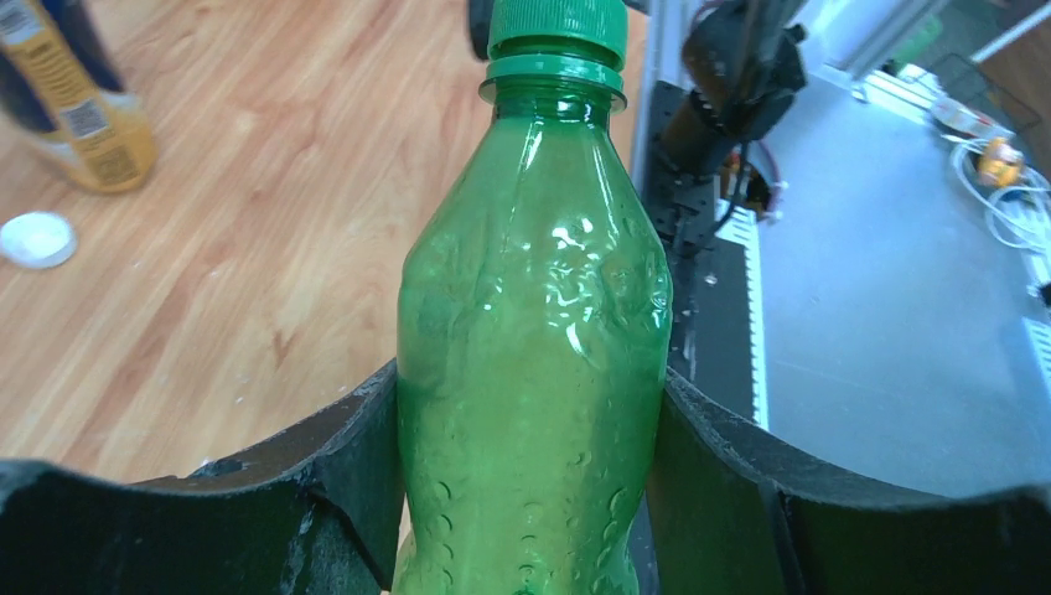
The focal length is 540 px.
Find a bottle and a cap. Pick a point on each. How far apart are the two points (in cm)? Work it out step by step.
Bottle: pixel (534, 298), depth ≈ 9.7 cm
Cap: pixel (37, 241), depth ≈ 29.1 cm
Gap in the image plane ≈ 27.5 cm
Depth gap = 29.1 − 9.7 = 19.4 cm
Straight-line distance = √(gap in the image plane² + depth gap²) = √(27.5² + 19.4²) = 33.7 cm
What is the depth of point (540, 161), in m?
0.104
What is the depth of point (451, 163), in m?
0.422
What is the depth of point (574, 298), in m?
0.098
